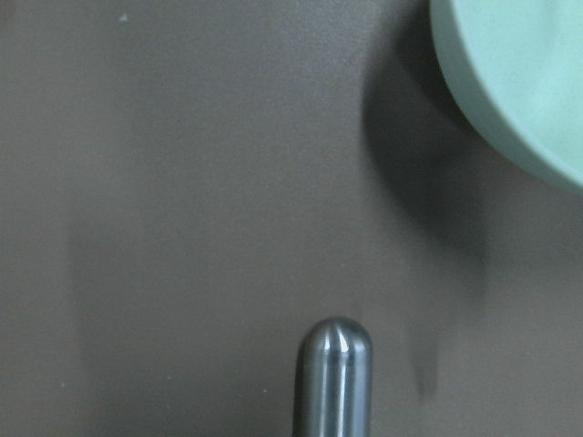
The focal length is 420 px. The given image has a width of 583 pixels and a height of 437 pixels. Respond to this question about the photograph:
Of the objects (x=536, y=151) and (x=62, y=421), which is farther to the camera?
(x=62, y=421)

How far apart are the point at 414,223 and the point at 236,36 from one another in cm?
9.9

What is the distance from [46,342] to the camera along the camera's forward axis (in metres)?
0.159

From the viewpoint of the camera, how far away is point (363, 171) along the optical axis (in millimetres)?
163

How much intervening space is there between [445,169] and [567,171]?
58 mm

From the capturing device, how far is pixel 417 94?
0.164 m

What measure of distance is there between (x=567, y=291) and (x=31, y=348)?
0.692ft

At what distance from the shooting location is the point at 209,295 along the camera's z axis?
0.531 ft

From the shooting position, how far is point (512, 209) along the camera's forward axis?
167mm

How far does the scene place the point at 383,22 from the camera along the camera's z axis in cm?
16.2

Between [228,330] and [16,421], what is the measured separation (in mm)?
87

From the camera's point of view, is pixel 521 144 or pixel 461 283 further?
pixel 461 283

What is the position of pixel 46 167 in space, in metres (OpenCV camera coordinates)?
(-0.092, -0.019, 0.158)

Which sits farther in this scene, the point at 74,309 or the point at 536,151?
the point at 74,309

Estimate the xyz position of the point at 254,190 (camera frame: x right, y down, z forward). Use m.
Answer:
(-0.015, -0.010, 0.162)

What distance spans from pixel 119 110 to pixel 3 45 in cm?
4.9

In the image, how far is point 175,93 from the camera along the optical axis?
15.9cm

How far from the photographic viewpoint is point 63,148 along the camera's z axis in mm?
158

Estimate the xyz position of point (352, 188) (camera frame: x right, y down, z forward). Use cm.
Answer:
(2.3, -1.1, 16.3)

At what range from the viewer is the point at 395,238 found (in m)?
0.165

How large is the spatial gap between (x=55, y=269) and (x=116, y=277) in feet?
0.075
